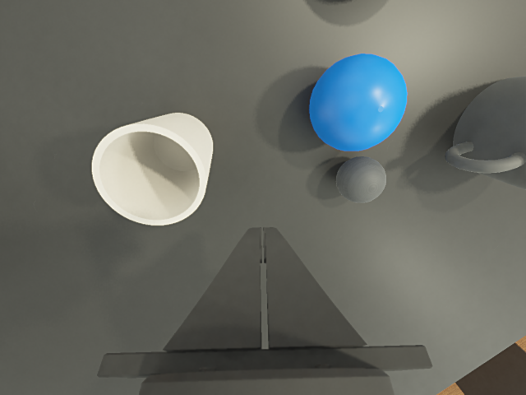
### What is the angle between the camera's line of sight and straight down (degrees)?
26°

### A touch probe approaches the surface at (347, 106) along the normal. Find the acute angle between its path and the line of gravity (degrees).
36°

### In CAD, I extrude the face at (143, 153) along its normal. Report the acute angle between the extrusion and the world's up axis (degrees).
89°

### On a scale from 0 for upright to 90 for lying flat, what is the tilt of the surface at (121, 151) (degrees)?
1°

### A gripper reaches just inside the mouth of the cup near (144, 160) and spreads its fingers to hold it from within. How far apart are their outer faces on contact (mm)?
50 millimetres

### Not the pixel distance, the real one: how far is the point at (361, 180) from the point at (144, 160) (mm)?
174 millimetres

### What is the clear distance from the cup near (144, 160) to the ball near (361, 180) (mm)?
114 millimetres

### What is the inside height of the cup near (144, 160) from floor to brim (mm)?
84 millimetres

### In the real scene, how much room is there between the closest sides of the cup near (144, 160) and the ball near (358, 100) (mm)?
79 millimetres

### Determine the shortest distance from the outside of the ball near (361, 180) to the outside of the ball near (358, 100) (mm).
15 millimetres

